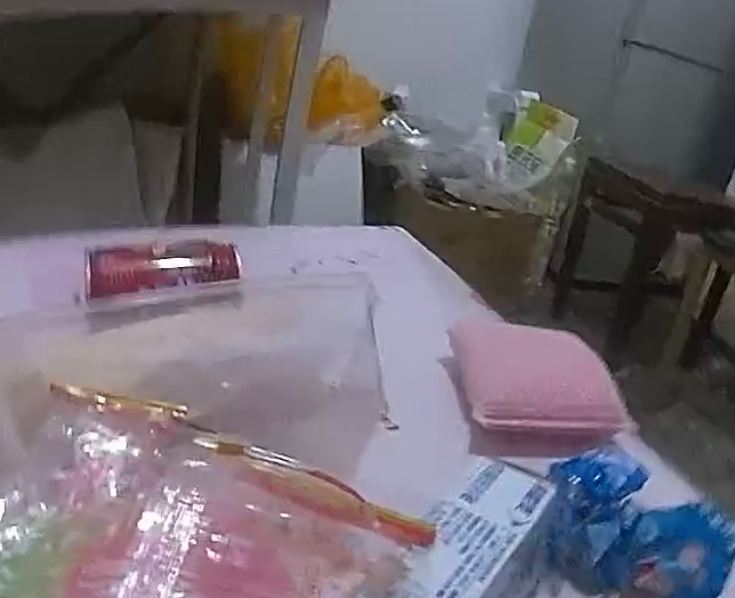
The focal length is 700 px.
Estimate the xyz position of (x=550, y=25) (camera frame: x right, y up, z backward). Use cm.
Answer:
(53.9, 91.7, -213.0)

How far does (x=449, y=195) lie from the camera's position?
1676 mm

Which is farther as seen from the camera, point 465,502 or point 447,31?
point 447,31

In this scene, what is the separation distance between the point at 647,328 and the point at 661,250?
45.8 cm

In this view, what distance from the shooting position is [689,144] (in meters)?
1.894

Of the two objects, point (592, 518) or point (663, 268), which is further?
point (663, 268)

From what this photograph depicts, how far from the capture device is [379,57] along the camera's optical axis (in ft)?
7.358

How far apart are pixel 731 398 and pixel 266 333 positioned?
60.53 inches

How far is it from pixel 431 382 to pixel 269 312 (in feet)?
0.563

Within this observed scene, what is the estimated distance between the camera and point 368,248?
64.4cm

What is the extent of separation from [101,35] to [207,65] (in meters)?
0.311

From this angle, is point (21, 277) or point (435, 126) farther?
point (435, 126)

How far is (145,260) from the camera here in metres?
0.400

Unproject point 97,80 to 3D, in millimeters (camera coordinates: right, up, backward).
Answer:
(-736, 601, -1718)

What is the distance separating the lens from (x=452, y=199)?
5.489 ft

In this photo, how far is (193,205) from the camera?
5.480 feet

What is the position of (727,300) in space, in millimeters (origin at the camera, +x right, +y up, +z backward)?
(966, 24, -1732)

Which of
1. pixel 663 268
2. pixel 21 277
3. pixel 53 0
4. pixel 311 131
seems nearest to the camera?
pixel 21 277

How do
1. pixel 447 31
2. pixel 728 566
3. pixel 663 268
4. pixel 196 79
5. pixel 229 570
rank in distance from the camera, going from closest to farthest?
pixel 229 570 → pixel 728 566 → pixel 663 268 → pixel 196 79 → pixel 447 31

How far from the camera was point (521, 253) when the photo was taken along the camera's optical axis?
5.519 feet

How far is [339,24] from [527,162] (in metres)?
0.782

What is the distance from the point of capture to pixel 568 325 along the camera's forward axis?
1.731 metres

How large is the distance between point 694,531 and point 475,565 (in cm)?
10.0
